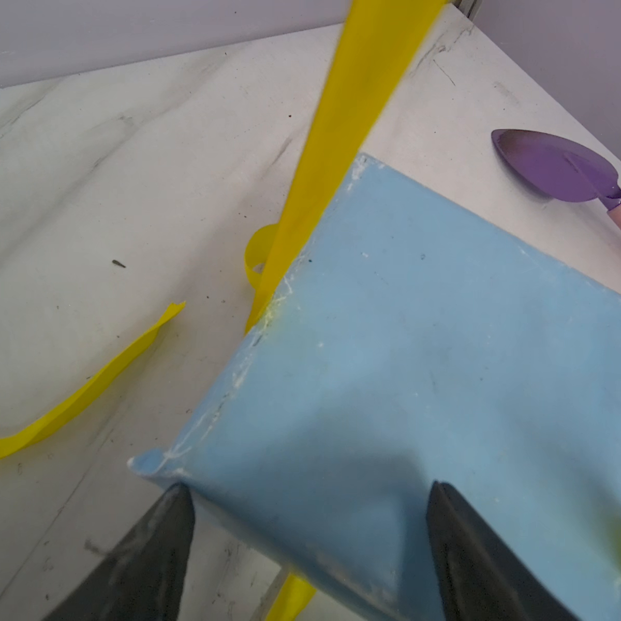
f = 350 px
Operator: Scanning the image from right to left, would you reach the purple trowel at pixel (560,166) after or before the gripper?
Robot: before
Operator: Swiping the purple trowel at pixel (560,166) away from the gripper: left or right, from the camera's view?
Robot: right
